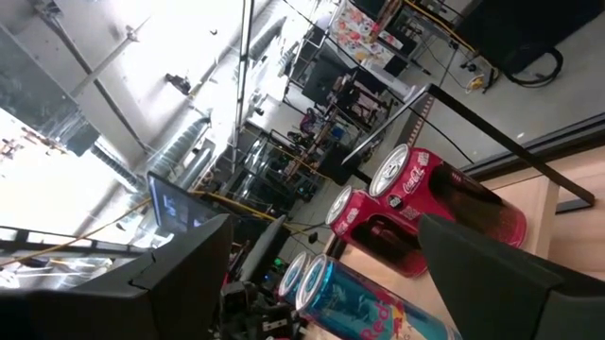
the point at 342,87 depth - 4.39 metres.
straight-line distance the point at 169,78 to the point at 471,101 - 3.39 metres.
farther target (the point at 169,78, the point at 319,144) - The point at 319,144.
